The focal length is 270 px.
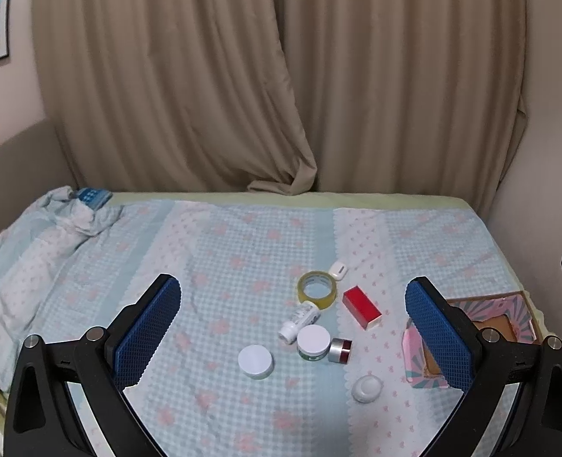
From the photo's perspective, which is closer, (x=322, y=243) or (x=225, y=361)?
(x=225, y=361)

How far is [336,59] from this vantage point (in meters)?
0.718

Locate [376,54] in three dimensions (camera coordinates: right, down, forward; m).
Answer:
(0.310, -0.562, 0.692)

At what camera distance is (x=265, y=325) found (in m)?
0.612

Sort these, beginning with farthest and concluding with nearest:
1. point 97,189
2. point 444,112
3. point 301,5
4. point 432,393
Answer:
point 97,189 > point 444,112 > point 301,5 > point 432,393

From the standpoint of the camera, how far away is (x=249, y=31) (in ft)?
2.172

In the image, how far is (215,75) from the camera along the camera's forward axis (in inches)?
30.11

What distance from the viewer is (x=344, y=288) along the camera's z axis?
689 mm

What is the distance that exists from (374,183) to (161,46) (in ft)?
3.204

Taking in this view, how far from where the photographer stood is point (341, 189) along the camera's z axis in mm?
1002

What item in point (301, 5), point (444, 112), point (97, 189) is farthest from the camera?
point (97, 189)

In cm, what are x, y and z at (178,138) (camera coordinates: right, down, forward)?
(-39.4, -33.3, 91.8)

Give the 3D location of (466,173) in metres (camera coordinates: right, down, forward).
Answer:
(0.754, -0.208, 0.874)

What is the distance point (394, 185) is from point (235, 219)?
0.622m

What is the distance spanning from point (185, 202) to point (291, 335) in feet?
2.383

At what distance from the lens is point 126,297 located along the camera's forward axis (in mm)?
671

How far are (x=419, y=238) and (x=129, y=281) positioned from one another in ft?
3.099

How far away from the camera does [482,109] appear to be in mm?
697

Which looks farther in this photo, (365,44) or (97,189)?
(97,189)

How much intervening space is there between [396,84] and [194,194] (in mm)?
885

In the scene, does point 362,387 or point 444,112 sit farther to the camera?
point 444,112

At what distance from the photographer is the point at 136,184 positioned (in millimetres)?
1099

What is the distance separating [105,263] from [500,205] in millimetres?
1588
